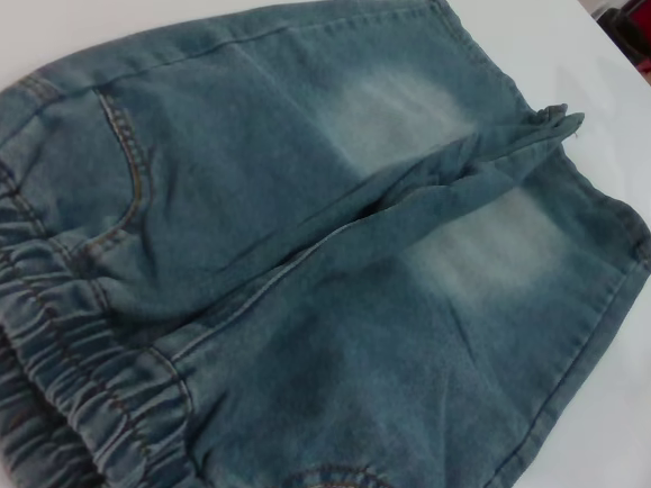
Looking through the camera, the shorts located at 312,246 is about 34.4 centimeters away.
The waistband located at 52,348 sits 27.3 centimeters from the camera.
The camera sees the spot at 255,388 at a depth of 32.4 centimeters.
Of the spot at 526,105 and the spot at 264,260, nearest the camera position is the spot at 264,260.
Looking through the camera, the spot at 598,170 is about 62.7 centimeters away.
